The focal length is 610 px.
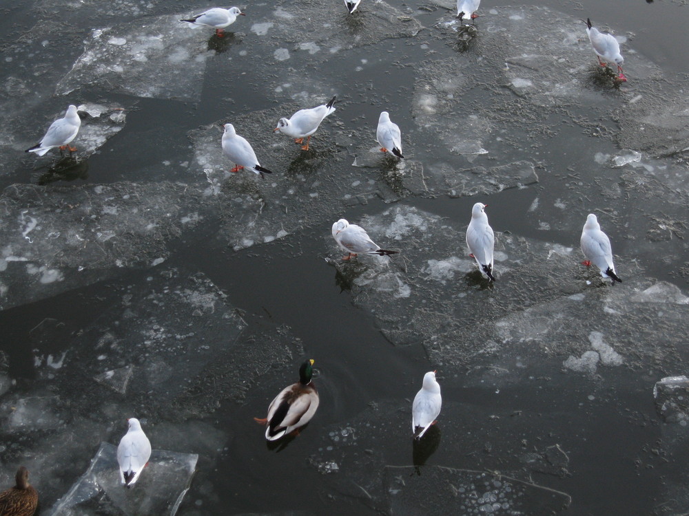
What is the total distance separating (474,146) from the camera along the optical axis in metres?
6.30

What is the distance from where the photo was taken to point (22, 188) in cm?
584

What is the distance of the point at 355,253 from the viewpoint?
5285mm

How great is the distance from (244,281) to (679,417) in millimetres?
3424

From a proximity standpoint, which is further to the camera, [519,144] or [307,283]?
[519,144]

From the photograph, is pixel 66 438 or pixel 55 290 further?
pixel 55 290

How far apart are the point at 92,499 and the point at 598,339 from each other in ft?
12.5

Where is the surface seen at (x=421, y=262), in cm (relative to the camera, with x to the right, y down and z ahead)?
(66, 4, 527)

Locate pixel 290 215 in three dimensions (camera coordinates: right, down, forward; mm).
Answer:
(-500, -392, 5629)

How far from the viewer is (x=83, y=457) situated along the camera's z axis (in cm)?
409

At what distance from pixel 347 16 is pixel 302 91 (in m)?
1.75

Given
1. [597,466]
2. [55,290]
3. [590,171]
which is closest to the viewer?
[597,466]

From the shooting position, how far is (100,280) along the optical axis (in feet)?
16.8

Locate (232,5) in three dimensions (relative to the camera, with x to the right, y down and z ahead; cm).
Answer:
(-151, -342, 823)

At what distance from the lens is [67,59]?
737 cm

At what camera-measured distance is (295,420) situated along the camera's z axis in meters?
4.14

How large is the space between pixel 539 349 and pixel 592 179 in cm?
217

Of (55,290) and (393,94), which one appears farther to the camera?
(393,94)

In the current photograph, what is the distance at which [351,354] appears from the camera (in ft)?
15.2

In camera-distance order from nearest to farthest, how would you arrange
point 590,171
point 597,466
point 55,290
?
1. point 597,466
2. point 55,290
3. point 590,171

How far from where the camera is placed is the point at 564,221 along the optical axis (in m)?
5.61

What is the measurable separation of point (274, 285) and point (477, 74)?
3825 mm

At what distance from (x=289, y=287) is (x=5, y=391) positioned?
2229 mm
